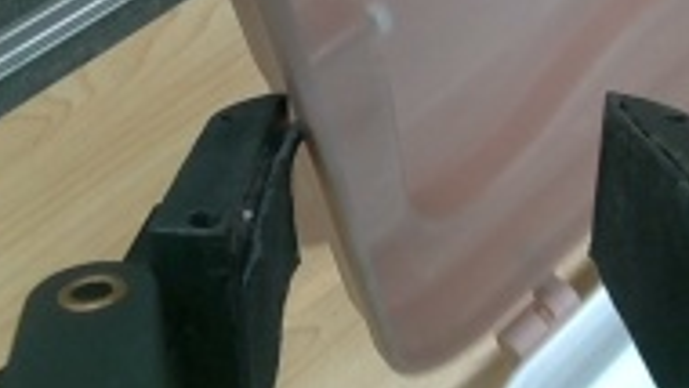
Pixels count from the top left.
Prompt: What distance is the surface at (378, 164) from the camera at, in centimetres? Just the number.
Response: 14.6

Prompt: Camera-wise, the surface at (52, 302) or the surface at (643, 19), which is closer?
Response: surface at (52, 302)

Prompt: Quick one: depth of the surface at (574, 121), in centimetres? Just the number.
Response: 18.1

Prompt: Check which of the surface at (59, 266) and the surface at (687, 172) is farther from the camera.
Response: surface at (59, 266)

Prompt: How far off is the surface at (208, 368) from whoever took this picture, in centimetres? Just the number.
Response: 7.6

